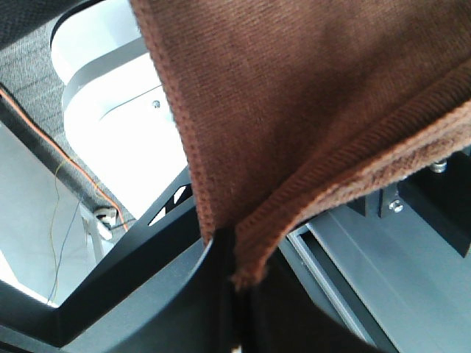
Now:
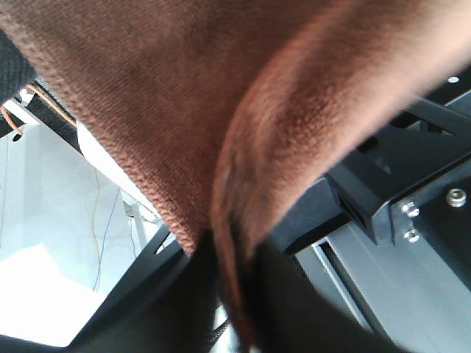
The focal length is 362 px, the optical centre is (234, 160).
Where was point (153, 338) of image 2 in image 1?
on the gripper
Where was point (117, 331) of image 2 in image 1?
on the gripper
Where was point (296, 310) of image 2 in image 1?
on the gripper
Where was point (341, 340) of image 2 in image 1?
on the gripper
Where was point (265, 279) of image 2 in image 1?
on the gripper
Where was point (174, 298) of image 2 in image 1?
on the gripper
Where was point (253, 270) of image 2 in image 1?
on the gripper
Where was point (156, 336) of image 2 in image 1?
on the gripper
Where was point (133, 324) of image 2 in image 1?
on the gripper
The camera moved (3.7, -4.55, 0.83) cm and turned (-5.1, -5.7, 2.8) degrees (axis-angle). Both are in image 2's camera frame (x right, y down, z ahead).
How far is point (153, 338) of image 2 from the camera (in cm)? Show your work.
Same point in image 1: it moves with the camera, so can't triangulate
Estimated depth ≈ 6.2 cm
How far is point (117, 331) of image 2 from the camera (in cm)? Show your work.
Same point in image 1: it moves with the camera, so can't triangulate
Estimated depth ≈ 6.5 cm
